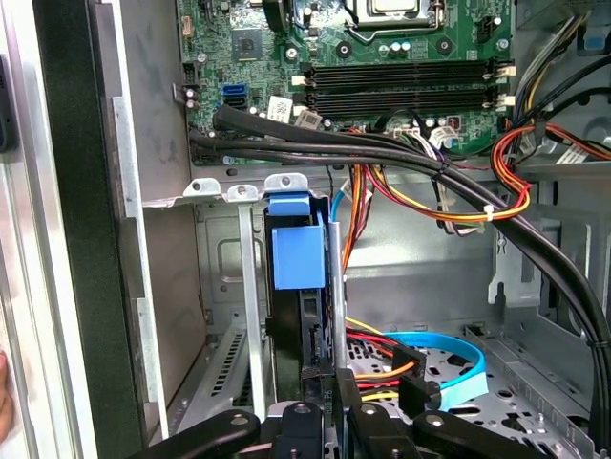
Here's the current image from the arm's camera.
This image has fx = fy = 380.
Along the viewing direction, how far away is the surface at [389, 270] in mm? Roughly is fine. I'd say 320 millimetres.
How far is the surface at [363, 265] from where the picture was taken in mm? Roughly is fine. I'd estimate 319 millimetres.
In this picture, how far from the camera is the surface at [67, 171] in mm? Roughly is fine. 134 millimetres from the camera.
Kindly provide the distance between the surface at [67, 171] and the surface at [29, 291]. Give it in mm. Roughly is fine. ~249 millimetres
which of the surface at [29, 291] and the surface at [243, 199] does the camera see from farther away Looks like the surface at [29, 291].
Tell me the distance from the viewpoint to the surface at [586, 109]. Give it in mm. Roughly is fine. It's roughly 298 millimetres from the lens.
